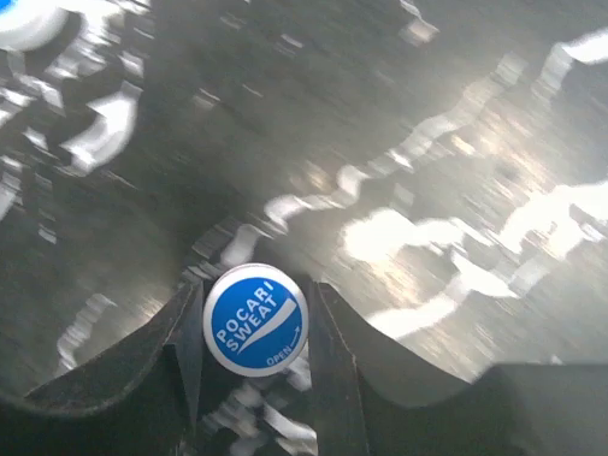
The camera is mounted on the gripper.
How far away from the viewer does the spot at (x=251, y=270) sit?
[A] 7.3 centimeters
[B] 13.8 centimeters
[B] 13.8 centimeters

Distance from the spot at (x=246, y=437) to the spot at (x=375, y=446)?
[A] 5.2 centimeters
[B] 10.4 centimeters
[B] 10.4 centimeters

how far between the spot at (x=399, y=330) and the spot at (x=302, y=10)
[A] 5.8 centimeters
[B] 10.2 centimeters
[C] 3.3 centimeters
[B] 10.2 centimeters

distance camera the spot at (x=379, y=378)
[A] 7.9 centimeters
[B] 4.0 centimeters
[A] 7.9 centimeters

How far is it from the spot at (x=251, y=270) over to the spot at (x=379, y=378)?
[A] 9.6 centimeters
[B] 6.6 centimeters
[B] 6.6 centimeters

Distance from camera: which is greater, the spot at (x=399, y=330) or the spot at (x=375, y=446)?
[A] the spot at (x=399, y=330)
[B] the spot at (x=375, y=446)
[A] the spot at (x=399, y=330)

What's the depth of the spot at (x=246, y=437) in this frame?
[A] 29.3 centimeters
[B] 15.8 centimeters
[B] 15.8 centimeters

